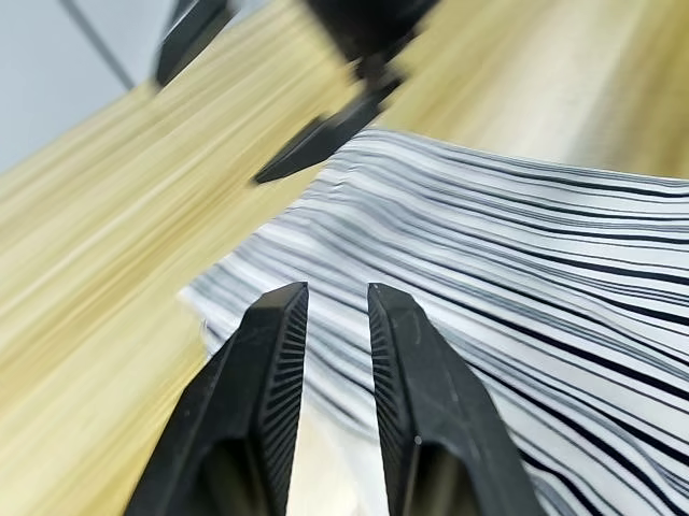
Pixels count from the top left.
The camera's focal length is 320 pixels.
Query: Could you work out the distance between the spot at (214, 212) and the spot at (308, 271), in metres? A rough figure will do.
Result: 0.14 metres
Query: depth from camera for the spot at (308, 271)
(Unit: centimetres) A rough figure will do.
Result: 23 centimetres
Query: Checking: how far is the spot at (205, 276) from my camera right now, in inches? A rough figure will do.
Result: 10 inches
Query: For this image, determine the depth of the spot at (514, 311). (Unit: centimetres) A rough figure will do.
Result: 17 centimetres
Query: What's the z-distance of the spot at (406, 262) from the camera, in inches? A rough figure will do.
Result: 8 inches
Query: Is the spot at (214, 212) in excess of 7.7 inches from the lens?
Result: yes
